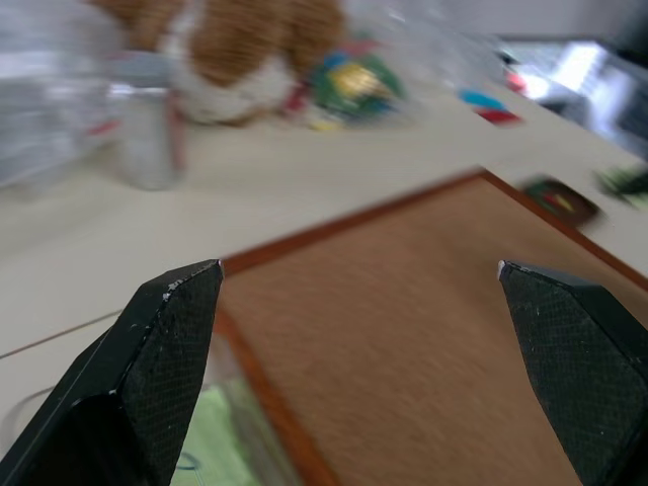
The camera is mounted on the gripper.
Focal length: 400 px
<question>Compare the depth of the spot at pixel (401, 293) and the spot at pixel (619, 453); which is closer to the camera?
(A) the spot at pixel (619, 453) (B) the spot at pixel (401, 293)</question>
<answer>(A) the spot at pixel (619, 453)</answer>
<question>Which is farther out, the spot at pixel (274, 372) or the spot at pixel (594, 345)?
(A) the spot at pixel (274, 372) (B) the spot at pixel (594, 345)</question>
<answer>(A) the spot at pixel (274, 372)</answer>
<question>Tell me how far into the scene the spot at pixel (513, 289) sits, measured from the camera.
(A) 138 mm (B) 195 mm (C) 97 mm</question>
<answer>(C) 97 mm</answer>
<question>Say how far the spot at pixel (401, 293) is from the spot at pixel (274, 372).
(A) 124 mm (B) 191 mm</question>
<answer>(A) 124 mm</answer>
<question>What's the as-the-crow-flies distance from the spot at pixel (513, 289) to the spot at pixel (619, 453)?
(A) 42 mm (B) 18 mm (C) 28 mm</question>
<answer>(A) 42 mm</answer>
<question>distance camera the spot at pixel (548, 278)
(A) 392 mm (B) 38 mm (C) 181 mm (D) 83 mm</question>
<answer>(D) 83 mm</answer>
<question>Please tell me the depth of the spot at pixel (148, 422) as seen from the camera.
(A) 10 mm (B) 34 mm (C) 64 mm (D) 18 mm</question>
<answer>(C) 64 mm</answer>
